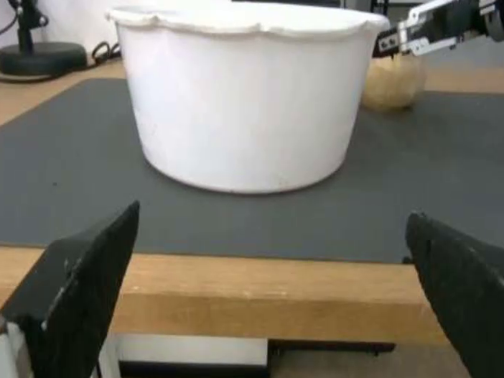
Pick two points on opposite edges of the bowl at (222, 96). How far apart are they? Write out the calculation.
Physical size ≈ 18.6 cm
Opposite edges: (129, 92), (359, 103)
Apparent size = √((359 - 129)² + (103 - 92)²) = 230 px
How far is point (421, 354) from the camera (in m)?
1.222
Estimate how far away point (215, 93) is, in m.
0.236
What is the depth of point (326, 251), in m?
0.230
